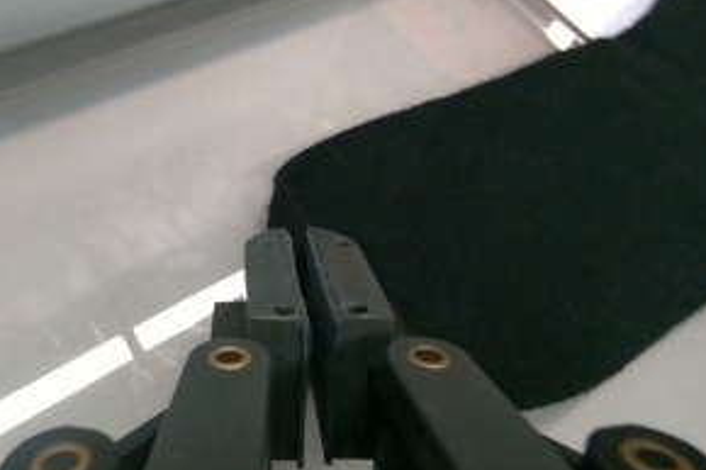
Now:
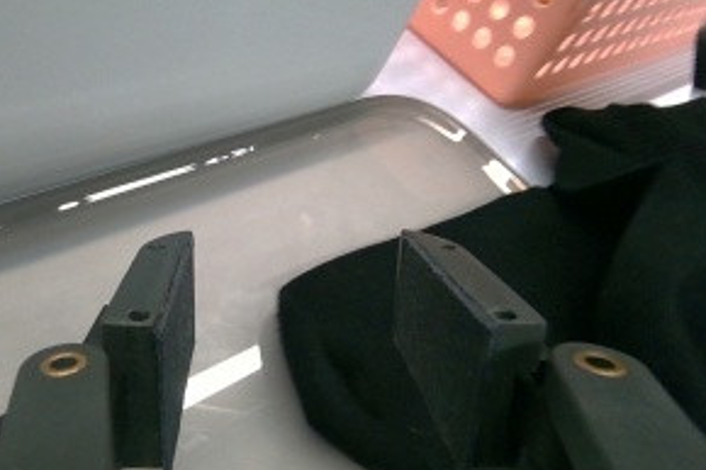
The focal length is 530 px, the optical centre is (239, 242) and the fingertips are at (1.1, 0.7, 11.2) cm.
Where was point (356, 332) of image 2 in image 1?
[359, 224]
